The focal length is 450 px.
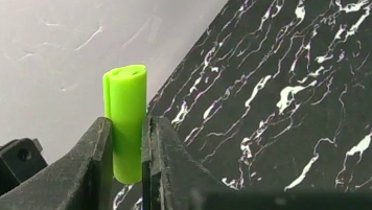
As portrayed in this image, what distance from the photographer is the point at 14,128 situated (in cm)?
73.0

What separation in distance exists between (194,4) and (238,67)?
186 millimetres

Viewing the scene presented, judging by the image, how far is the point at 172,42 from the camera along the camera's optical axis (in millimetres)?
791

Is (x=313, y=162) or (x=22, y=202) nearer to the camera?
(x=22, y=202)

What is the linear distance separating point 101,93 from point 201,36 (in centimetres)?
19.7

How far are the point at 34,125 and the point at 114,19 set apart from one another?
221 mm

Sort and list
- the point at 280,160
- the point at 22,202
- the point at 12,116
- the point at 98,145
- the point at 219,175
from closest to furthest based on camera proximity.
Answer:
1. the point at 22,202
2. the point at 98,145
3. the point at 280,160
4. the point at 219,175
5. the point at 12,116

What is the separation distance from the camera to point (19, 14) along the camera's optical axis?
669 millimetres

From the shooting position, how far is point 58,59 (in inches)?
28.34

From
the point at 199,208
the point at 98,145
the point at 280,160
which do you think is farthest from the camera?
the point at 280,160

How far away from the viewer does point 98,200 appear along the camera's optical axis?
0.331 ft

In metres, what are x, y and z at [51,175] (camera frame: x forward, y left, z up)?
(0.095, 0.028, -0.015)

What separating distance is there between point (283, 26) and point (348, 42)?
0.12 m

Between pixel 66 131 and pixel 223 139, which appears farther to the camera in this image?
pixel 66 131

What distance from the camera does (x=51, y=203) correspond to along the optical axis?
7.8 centimetres

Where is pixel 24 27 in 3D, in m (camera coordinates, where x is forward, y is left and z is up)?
(0.679, 0.251, 0.120)

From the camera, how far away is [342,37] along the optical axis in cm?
55.5

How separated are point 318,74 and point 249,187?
0.16 meters

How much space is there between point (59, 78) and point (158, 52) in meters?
0.18

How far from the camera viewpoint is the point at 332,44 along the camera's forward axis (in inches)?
22.01

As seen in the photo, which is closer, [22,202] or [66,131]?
[22,202]

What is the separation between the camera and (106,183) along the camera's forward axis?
0.11 m

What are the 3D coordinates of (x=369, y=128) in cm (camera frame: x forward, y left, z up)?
(46.8, -18.2, -2.2)
